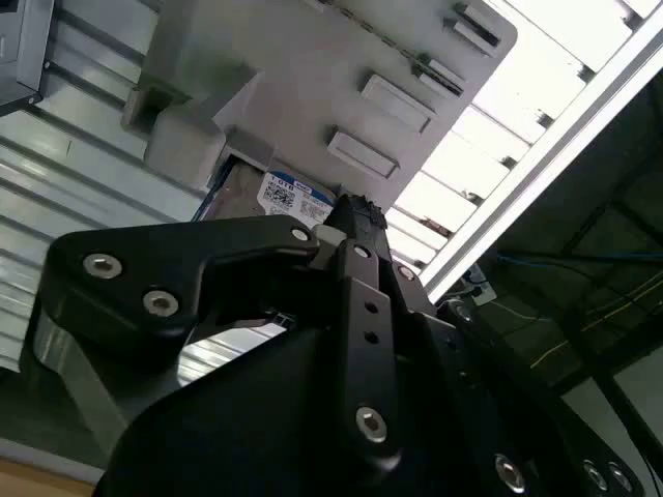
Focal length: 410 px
sensor-to-pixel [404, 149] distance: 0.322m
more remote of pixel [269, 227] and pixel [611, 280]: Pixel [611, 280]
pixel [20, 21] depth: 0.270m
nearer to lens (pixel [51, 138] / pixel [29, 314]): Pixel [51, 138]
distance from pixel [98, 178] to pixel [51, 138]: 0.046m
measured depth of pixel [98, 178]: 0.350m
distance pixel [269, 227] to pixel [404, 149]: 0.235m
